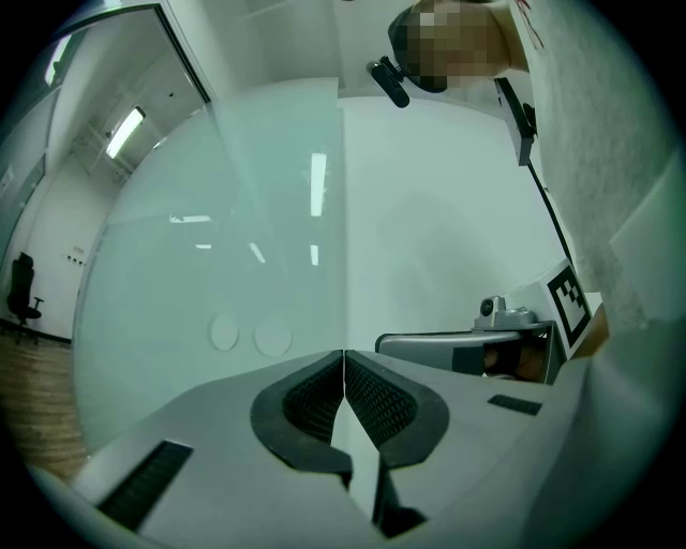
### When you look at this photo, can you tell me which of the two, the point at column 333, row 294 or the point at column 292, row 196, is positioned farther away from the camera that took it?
point at column 292, row 196

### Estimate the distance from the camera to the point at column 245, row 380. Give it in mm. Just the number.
63

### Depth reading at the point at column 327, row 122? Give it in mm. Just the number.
620

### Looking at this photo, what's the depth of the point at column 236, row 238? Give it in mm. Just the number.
430

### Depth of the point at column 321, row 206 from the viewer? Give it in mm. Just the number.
457

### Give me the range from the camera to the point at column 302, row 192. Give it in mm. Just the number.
476

